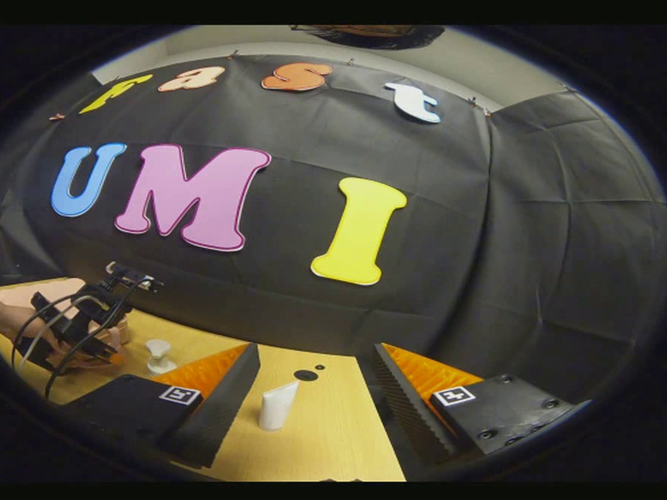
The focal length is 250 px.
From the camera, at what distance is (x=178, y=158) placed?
17.81 inches

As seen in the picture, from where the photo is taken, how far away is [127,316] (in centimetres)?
46.1

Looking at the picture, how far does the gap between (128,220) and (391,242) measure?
0.684 metres

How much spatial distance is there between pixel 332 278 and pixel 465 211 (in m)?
0.459

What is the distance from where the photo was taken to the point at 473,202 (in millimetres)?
628

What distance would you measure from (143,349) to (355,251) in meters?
0.583

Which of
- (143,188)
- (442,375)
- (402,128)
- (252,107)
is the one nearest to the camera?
(442,375)

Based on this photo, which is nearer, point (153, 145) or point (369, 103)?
point (153, 145)

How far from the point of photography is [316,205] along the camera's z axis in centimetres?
52.9

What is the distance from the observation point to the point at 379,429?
0.319m

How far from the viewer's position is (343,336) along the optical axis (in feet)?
1.949

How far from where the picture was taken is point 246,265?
507 millimetres

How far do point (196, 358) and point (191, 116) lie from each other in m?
0.715

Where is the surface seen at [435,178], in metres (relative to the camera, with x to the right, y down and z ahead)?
(0.288, -0.229, 0.595)

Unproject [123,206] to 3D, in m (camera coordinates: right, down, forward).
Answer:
(-0.538, -0.139, 0.420)

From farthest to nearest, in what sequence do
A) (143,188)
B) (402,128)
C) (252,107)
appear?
(402,128)
(252,107)
(143,188)

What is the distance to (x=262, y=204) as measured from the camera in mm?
502

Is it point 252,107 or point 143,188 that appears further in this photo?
point 252,107

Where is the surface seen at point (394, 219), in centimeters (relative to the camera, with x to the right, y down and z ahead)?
(15.4, -8.8, 57.2)

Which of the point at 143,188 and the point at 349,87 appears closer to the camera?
the point at 143,188

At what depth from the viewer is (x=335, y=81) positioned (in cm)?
54.0

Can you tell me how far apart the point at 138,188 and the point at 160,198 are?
0.288 feet

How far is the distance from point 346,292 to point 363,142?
0.440 meters
